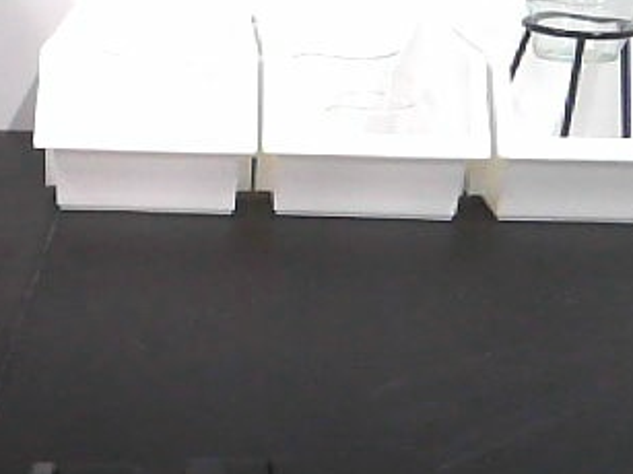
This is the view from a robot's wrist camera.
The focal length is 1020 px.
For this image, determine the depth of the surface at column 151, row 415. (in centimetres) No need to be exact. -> 47 cm
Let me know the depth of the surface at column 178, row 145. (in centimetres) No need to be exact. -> 68 cm
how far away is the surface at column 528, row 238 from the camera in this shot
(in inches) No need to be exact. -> 29 in
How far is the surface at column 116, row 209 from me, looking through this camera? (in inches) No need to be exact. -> 28 in
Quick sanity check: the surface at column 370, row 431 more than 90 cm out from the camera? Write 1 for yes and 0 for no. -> 0
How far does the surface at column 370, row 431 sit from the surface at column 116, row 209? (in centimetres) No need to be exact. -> 31 cm
